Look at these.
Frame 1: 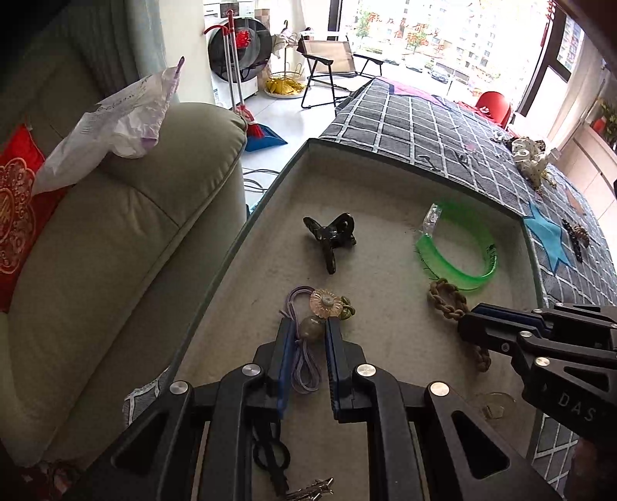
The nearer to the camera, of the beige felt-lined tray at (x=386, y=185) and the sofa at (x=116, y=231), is the beige felt-lined tray.
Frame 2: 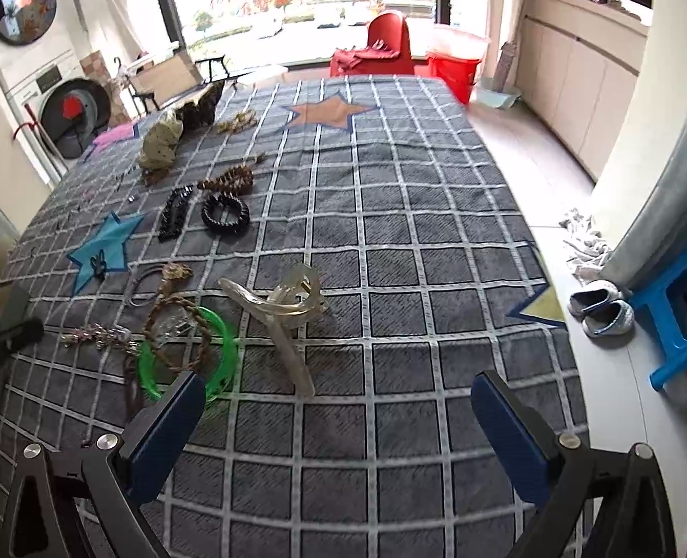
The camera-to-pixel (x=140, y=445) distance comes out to 61mm.
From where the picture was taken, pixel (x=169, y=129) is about 343mm away.
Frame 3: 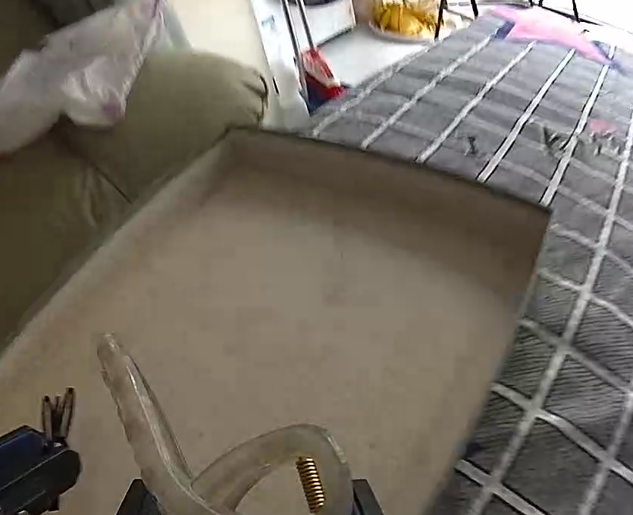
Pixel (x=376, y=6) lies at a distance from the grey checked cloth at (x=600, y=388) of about 2134mm.
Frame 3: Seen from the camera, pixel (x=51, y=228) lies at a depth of 481mm.
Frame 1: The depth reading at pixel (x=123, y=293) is 288mm.
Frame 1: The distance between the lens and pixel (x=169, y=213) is 319mm.
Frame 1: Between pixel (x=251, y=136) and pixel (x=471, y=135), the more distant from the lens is pixel (x=251, y=136).
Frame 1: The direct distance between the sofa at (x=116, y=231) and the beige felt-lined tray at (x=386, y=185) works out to 367mm.
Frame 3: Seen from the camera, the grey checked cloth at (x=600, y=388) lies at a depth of 184mm.
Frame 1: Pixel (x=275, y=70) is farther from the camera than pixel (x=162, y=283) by 1101mm.
